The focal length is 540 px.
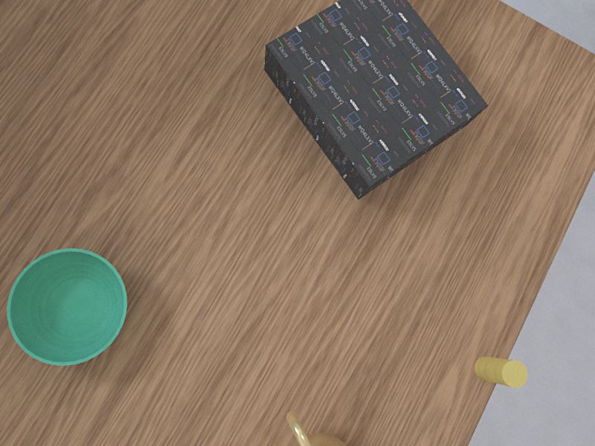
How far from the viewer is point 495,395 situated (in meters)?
1.409

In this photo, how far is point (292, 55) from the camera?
1.869 feet

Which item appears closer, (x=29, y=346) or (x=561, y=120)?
(x=29, y=346)

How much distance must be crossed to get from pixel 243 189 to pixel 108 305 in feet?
0.617

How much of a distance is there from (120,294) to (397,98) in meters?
0.351

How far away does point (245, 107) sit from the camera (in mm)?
618

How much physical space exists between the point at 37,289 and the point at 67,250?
0.179 feet

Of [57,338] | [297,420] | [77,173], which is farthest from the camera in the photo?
[77,173]

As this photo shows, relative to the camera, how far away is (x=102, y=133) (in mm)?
597

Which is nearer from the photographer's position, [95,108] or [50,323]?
[50,323]

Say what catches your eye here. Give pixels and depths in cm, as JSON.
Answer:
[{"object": "box", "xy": [371, 88], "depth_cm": 57.1}, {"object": "cylinder", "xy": [501, 371], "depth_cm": 52.4}, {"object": "bowl", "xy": [67, 307], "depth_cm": 55.6}]

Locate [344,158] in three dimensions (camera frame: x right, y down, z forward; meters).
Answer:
(0.050, -0.067, 0.566)

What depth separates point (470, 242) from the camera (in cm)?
61.2

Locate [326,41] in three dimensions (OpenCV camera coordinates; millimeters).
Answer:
(31, -193, 576)

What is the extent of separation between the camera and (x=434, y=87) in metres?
0.578

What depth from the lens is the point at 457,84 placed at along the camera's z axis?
58.1 cm

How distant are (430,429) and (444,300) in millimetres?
137

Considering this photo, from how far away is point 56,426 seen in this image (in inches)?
21.20
